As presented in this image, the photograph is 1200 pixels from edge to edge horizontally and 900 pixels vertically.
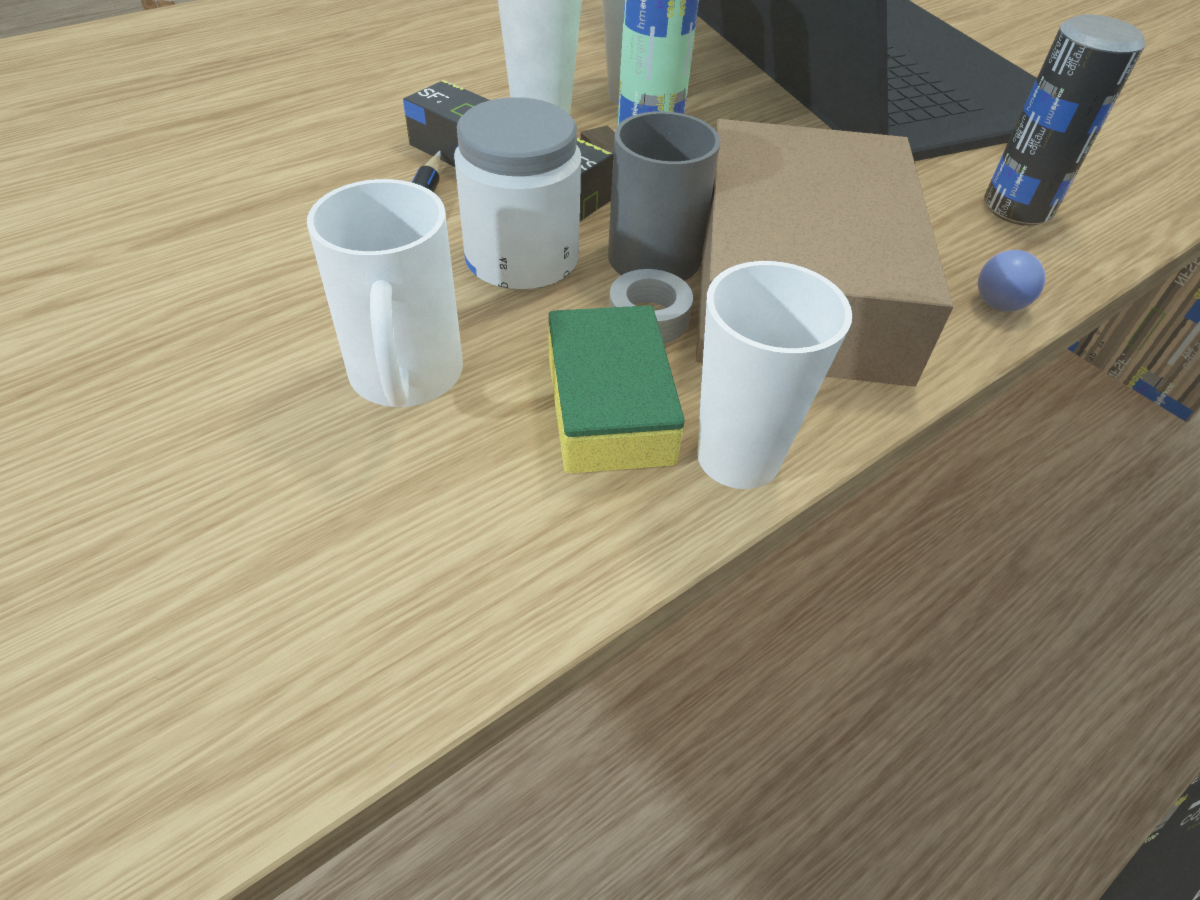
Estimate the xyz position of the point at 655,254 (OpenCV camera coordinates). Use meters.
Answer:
(0.036, -0.128, 0.523)

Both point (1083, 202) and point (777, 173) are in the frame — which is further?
point (1083, 202)

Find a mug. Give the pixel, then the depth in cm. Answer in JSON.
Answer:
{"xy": [661, 192], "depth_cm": 48.9}

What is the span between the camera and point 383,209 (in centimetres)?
43.4

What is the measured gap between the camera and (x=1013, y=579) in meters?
1.204

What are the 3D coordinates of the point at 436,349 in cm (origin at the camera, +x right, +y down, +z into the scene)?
(-9.0, -5.5, 44.0)

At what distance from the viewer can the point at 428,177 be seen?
1.933 feet

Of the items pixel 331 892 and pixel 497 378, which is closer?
pixel 497 378

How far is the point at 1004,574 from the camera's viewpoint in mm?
1209

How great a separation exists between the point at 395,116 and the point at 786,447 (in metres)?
0.475

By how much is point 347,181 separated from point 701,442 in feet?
1.207

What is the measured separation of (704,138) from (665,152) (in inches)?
1.27

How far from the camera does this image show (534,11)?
1.898 feet

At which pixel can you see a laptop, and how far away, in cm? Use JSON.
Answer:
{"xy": [850, 69], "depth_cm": 61.8}

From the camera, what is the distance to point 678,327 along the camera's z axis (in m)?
0.500

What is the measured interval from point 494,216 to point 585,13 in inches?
18.90

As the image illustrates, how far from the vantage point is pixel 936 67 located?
762 millimetres

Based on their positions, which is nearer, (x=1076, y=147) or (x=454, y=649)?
(x=454, y=649)

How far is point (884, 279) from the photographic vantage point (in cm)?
45.2
